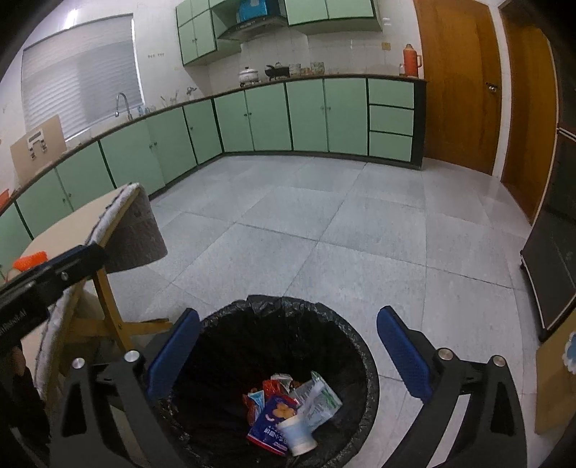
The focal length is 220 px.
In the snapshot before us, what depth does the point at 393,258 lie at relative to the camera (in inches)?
33.27

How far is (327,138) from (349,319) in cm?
163.5

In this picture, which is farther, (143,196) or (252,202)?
(252,202)

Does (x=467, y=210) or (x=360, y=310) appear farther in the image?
(x=467, y=210)

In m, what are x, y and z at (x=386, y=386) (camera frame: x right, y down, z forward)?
(0.269, 0.390, 0.477)

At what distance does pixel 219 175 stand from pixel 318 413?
1940 mm

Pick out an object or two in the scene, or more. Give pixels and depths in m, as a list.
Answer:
- black-lined bin (360,345): 0.301 m
- blue snack bag (271,423): 0.332 m

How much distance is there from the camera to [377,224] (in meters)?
1.038

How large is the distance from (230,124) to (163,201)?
1164mm

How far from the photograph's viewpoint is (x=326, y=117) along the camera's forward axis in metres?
1.658

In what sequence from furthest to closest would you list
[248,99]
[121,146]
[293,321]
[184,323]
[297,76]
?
[248,99] → [297,76] → [121,146] → [293,321] → [184,323]

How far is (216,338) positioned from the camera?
0.377 m

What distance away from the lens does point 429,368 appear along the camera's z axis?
0.060m

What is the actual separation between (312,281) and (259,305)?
0.452 m

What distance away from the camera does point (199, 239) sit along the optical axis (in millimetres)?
1115

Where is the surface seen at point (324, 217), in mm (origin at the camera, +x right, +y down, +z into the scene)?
(185, -144, 1130)

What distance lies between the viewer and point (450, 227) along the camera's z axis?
950 mm

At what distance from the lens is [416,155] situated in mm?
1485
